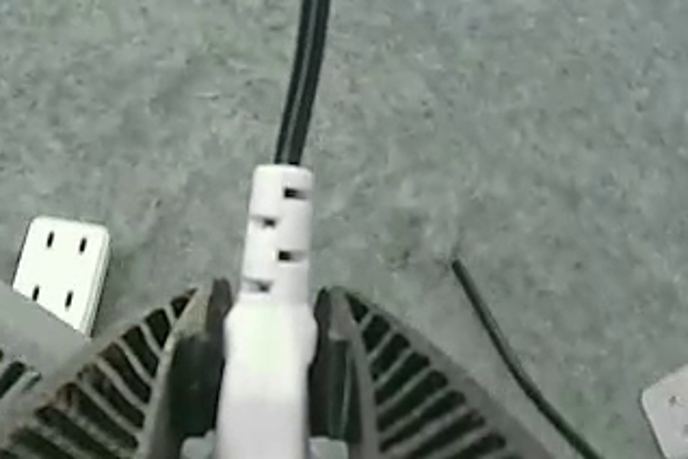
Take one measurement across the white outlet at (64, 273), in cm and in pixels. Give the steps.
Real span: about 3.1 cm
Edges: (17, 263), (101, 282)
Apparent span = sqrt((101 - 17)^2 + (282 - 263)^2) = 86 px
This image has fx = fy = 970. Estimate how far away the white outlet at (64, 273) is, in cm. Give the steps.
Depth = focal length * real span / apparent span = 970 * 3.1 / 86 = 35.0 cm
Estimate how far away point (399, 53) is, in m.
0.467
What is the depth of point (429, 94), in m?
0.458
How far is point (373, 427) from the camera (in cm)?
9.8
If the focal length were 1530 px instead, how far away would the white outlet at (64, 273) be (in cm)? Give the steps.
Depth = focal length * real span / apparent span = 1530 * 3.1 / 86 = 55.2 cm
